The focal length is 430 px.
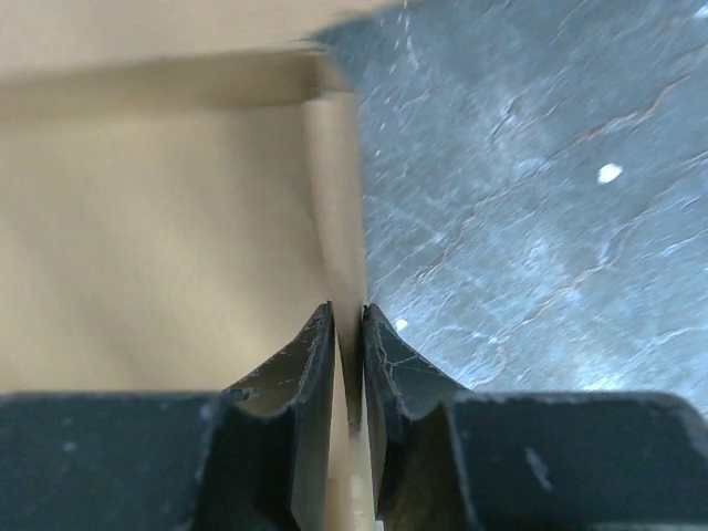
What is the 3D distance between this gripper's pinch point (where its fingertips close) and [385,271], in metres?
0.033

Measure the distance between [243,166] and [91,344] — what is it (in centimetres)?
12.1

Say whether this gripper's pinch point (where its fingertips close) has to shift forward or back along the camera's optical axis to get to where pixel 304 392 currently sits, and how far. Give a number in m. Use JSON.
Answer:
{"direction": "back", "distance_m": 0.073}

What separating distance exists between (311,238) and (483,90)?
0.084m

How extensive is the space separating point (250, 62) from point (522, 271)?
0.130 meters

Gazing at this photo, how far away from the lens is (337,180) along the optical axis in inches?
6.56

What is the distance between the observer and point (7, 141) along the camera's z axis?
168 mm

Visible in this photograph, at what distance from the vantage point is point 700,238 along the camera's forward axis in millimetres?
163

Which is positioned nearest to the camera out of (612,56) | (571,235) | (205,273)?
(612,56)

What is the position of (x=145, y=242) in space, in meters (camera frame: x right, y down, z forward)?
(-0.090, -0.010, 0.186)

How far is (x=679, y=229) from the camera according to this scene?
162 millimetres

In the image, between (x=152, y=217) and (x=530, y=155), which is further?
(x=152, y=217)

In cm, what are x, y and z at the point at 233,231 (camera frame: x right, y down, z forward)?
(-5.0, -1.5, 17.9)

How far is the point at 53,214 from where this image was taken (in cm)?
18.1

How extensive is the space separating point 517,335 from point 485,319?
16 mm

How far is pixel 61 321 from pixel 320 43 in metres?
0.171

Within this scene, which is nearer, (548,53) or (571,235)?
(548,53)

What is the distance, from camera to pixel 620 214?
16.1 cm

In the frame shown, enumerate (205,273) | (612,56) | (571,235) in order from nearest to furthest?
(612,56)
(571,235)
(205,273)

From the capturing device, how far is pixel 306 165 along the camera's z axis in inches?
6.49

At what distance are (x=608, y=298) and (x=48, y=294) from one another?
24.4 cm

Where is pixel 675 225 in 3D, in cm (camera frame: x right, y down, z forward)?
(12.1, -1.6, 16.1)

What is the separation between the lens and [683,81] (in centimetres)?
14.4

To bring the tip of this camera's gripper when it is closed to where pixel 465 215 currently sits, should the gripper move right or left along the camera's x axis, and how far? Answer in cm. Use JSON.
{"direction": "right", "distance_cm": 4.4}

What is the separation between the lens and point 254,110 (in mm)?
158

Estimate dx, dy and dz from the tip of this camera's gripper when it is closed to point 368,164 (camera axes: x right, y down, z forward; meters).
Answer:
(0.007, -0.055, 0.011)
